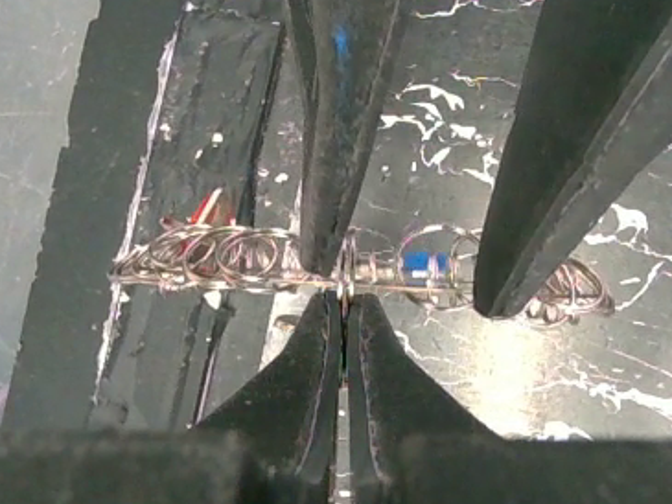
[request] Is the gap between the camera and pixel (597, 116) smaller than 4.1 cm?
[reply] No
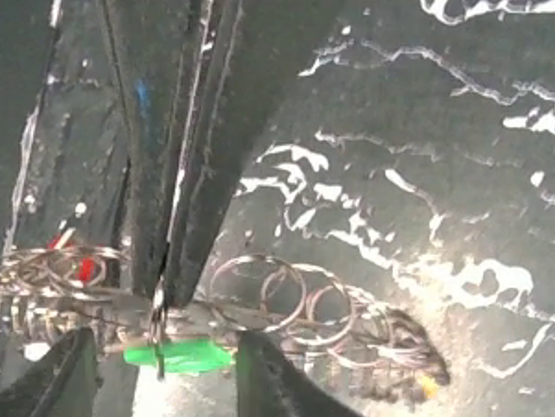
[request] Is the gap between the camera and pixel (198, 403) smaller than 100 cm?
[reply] Yes
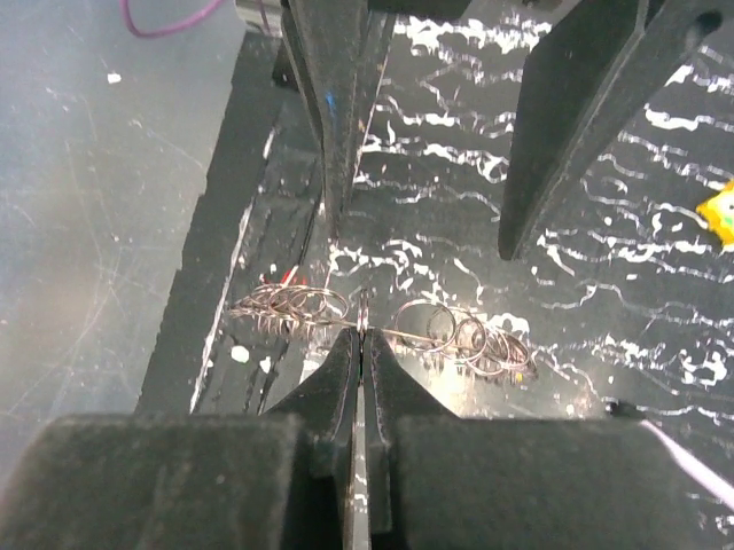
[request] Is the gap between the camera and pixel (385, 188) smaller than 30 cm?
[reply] No
